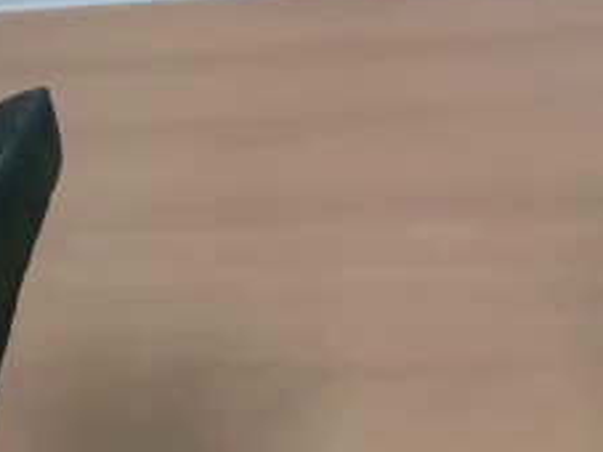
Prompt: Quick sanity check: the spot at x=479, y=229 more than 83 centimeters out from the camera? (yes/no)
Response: No

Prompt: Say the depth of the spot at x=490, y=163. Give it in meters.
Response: 0.631 meters

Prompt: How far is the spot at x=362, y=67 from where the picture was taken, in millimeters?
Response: 750 millimeters

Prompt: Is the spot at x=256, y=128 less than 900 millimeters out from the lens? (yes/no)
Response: Yes

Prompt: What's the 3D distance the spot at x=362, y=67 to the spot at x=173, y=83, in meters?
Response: 0.169 meters

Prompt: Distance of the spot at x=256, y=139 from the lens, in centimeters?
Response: 68.8 centimeters

